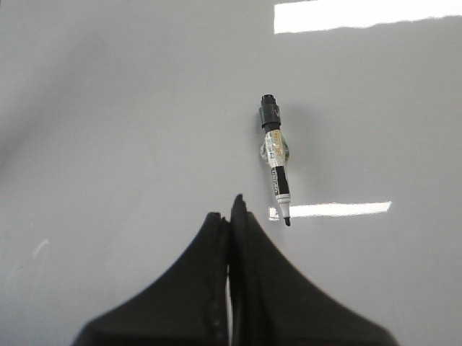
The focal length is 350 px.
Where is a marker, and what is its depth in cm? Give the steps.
Pixel: (275, 151)
Opposite edges: (262, 97), (290, 217)
Apparent size = sqrt((290 - 262)**2 + (217 - 97)**2) = 123 px
Physical size ~ 12.6 cm
Distance from the camera = focal length * physical size / apparent size = 350 * 12.6 / 123 = 35.9 cm
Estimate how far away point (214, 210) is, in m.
0.363
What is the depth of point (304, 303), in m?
0.068
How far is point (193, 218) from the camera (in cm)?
36.2
